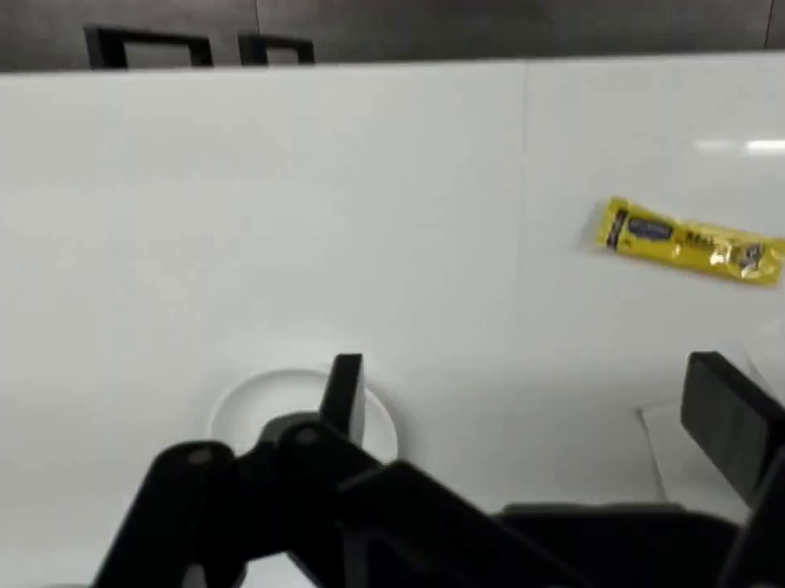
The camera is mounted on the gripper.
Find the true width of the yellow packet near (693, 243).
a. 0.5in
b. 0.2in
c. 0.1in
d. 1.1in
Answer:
d. 1.1in
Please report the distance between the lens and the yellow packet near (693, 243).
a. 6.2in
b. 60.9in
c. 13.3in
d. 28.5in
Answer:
c. 13.3in
